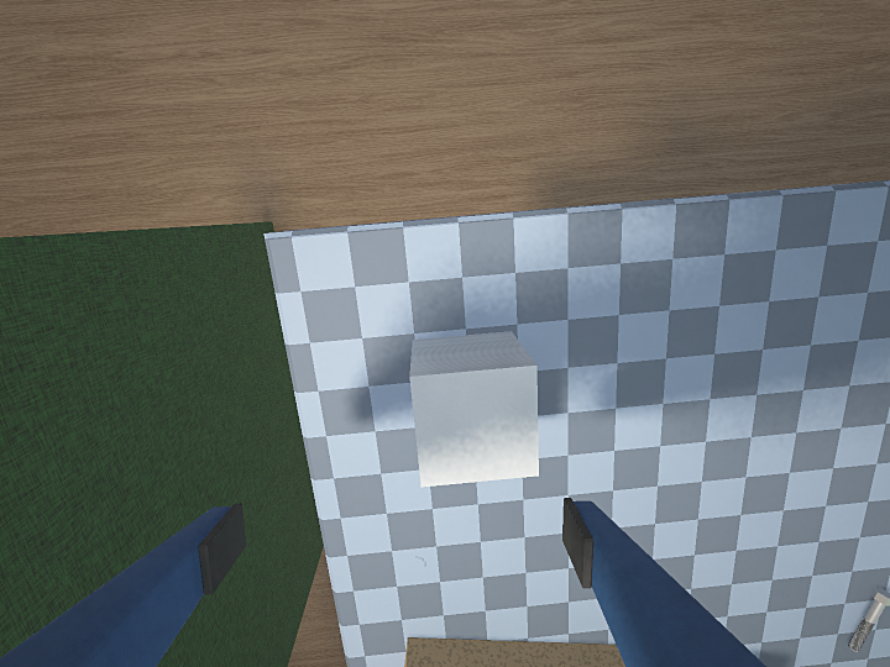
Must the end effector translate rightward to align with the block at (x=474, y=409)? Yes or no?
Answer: Yes.
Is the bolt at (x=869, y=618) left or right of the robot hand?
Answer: Right.
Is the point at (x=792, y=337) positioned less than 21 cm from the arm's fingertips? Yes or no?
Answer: Yes.
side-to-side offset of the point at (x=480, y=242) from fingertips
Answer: 2.1 cm to the right.
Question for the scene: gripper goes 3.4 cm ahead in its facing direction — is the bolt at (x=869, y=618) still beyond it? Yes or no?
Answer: Yes.
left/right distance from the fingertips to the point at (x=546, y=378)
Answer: 4.6 cm to the right.
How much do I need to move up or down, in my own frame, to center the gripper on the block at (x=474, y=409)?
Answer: 2.0 cm up.
